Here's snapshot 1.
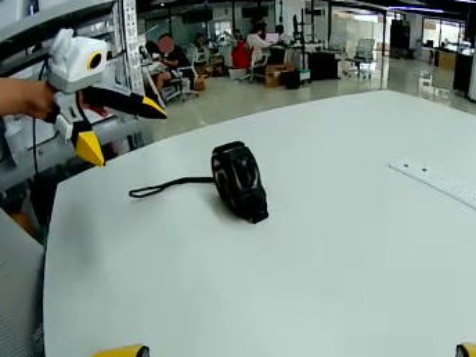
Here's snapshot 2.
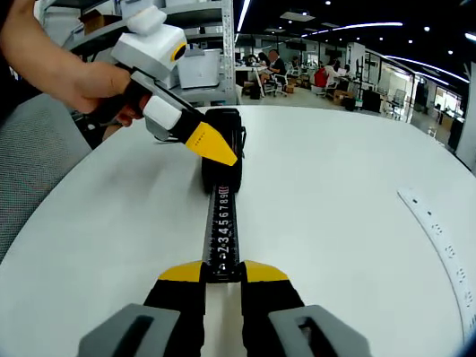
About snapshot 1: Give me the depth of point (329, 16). Estimated at 17.6 ft.
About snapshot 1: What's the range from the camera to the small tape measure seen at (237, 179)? Somewhere near 1.2 ft.
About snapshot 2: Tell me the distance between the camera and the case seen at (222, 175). Roughly 0.7 ft from the viewpoint.
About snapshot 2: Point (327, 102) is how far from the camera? Depth: 13.0 ft.
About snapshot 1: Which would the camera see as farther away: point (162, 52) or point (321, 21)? Point (321, 21), I'd say.
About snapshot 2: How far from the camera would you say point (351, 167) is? I'd say 0.9 ft.
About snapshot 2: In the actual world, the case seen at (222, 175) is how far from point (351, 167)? I get 0.7 ft.
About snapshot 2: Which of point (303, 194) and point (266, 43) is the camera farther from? That would be point (266, 43).
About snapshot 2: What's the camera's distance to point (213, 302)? I'd estimate 0.4 ft.
